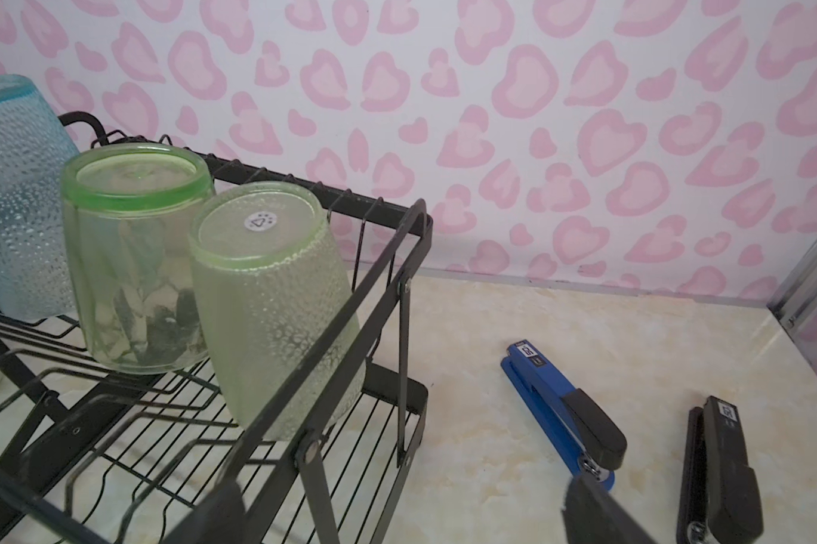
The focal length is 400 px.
**What's the spacing between the jaw tips and the blue stapler?**
0.325 m.

**In the wrist camera's image, what's the vertical gap between the translucent green faceted tumbler seen at 270,281 and the gripper's pointing direction?**
Up: 0.018 m.

**What's the approach distance from the fingertips to the translucent green faceted tumbler seen at 270,281?**
0.071 m.

**Gripper needs to go left or right to reach the translucent green faceted tumbler seen at 270,281?**
Left.

